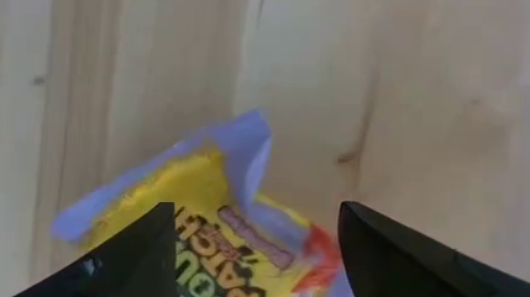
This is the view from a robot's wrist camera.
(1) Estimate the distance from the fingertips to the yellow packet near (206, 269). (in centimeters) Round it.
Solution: Roughly 3 centimeters.
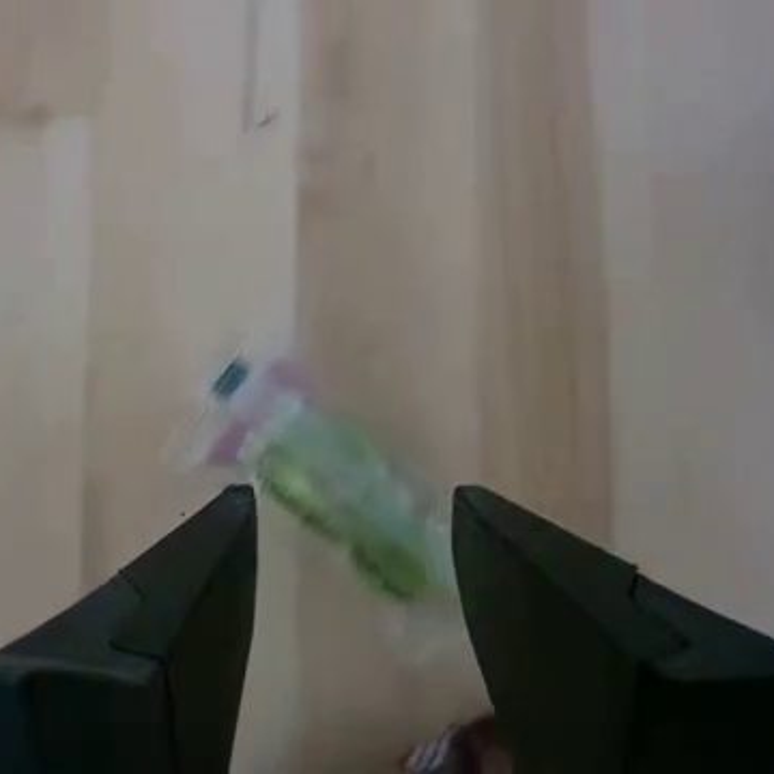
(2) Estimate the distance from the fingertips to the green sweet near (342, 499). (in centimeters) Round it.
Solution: Roughly 5 centimeters.
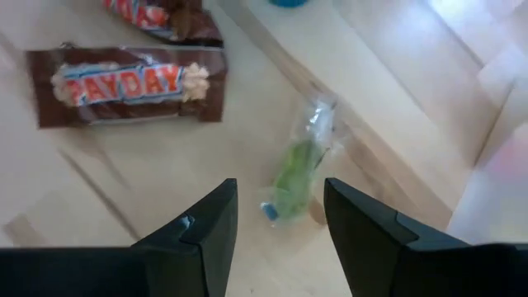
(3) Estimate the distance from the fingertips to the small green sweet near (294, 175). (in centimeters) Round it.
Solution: Roughly 4 centimeters.
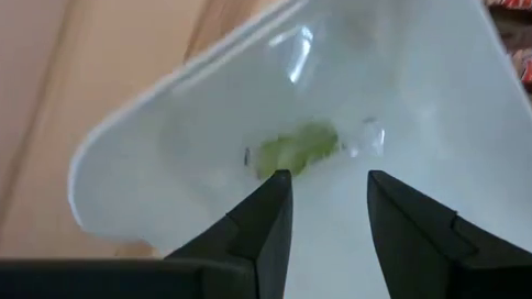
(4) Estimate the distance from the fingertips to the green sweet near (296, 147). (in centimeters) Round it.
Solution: Roughly 8 centimeters.
